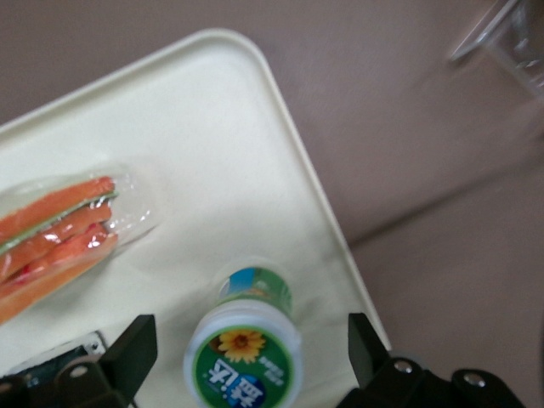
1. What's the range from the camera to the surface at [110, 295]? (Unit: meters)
0.226
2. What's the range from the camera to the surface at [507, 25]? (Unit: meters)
0.211
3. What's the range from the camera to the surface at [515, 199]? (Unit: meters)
0.223
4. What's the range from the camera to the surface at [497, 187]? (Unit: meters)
0.222
